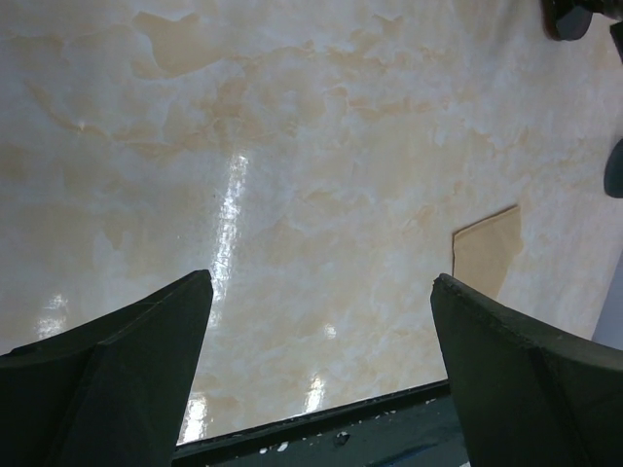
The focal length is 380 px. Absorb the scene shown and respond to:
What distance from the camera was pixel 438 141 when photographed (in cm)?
31.9

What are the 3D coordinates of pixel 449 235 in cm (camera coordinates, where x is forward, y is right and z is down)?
(36.0, 12.6, 0.2)

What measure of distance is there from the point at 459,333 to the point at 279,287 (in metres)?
0.163

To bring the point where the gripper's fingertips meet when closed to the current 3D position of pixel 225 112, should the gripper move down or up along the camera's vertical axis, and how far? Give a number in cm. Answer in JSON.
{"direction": "up", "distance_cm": 8.7}

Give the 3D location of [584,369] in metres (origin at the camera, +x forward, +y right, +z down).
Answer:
(0.062, 0.044, 0.022)

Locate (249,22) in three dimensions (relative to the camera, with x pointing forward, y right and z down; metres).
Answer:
(0.208, -0.037, -0.116)

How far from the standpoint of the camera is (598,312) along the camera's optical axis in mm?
670

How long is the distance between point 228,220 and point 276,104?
0.076m

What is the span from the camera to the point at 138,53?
0.596 feet

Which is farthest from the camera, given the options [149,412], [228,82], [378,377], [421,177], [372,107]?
[378,377]

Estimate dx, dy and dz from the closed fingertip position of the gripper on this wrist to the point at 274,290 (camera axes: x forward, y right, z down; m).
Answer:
(0.113, -0.029, 0.020)

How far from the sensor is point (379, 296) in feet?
1.065

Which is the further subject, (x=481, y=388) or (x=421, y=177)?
(x=421, y=177)

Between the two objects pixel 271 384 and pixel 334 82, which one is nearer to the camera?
pixel 334 82

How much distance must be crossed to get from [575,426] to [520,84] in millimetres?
382

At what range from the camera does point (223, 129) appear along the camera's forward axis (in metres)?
0.214

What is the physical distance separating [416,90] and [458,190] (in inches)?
4.26

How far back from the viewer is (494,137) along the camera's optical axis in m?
0.362

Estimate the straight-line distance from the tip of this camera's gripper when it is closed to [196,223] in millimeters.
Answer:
102

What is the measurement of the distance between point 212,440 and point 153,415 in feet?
0.635

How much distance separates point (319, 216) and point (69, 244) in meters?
0.150

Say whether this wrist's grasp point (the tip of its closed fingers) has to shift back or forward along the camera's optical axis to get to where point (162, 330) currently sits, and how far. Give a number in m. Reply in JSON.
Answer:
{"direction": "back", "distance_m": 0.045}

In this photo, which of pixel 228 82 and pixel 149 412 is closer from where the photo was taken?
pixel 149 412

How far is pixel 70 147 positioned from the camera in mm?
176

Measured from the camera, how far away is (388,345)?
1.148 ft

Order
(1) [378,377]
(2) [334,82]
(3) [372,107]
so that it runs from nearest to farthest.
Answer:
(2) [334,82]
(3) [372,107]
(1) [378,377]

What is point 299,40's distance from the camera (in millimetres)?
226
